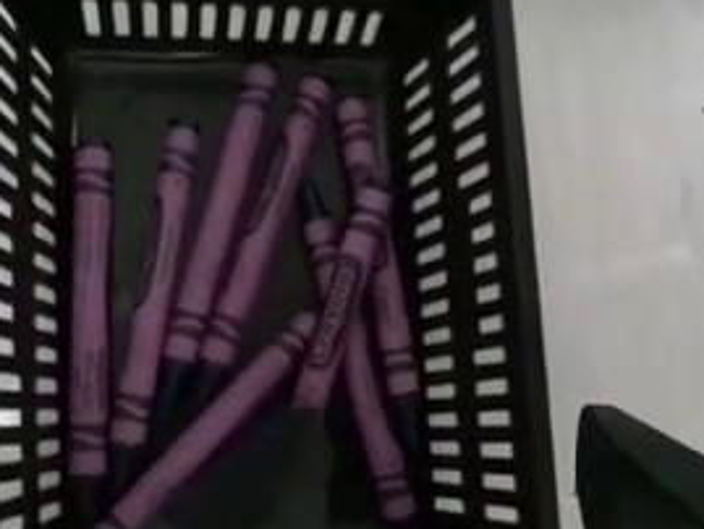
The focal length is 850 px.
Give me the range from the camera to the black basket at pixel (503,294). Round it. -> 7 inches
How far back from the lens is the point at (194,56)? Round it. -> 9 inches
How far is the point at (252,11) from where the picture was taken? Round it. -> 8 inches
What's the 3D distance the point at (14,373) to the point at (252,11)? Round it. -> 4 inches
